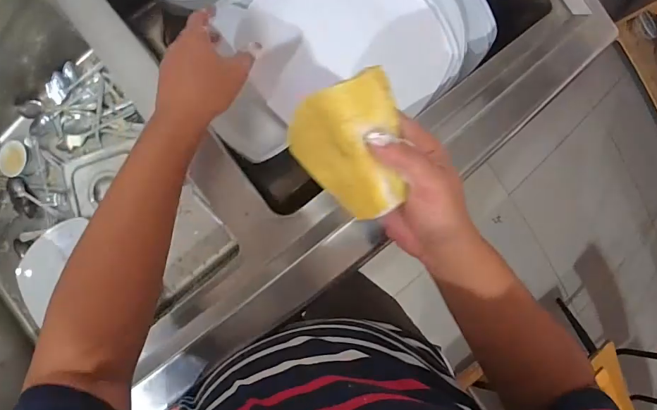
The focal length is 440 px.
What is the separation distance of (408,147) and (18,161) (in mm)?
749

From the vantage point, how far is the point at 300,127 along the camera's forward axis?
0.331 meters

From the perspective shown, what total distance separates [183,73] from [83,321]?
22.1cm

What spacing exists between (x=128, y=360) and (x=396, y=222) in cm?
24.6

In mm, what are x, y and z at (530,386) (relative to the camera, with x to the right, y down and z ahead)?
(188, 161, 340)

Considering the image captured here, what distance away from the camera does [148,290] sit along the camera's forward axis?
32.9cm

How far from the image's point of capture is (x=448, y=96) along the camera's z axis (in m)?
0.492

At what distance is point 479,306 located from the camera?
34.2 centimetres

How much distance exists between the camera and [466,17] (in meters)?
0.573

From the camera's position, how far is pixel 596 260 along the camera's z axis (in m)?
1.519

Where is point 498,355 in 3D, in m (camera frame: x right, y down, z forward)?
(0.153, 0.130, 0.348)

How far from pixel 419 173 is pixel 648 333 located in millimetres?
2055

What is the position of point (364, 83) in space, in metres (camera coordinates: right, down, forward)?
(0.025, -0.083, 0.288)

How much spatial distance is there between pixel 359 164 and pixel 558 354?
248 mm

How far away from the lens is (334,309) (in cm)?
69.0

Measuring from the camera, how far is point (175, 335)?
44.2 cm

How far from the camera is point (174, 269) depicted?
2.399 feet
